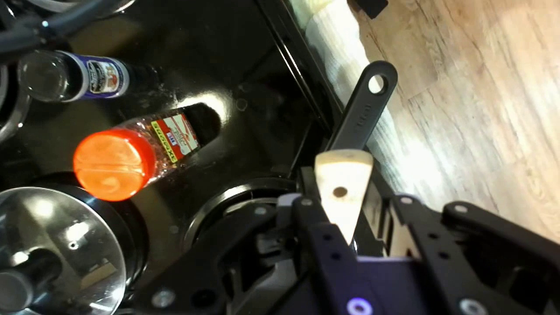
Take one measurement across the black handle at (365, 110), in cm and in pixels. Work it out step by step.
True span ≈ 3.1 cm
Edge pixels: (348, 102), (379, 117)
Span in pixels = √((379 - 348)² + (117 - 102)²) = 34 px
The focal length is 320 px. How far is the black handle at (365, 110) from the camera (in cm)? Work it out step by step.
Distance = focal length × true span / span in pixels = 320 × 3.1 / 34 = 29.2 cm
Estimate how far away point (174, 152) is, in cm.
30.5
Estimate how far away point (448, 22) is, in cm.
123.0
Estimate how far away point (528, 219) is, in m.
1.437
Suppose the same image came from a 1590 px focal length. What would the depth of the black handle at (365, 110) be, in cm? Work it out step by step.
Distance = focal length × true span / span in pixels = 1590 × 3.1 / 34 = 145.0 cm
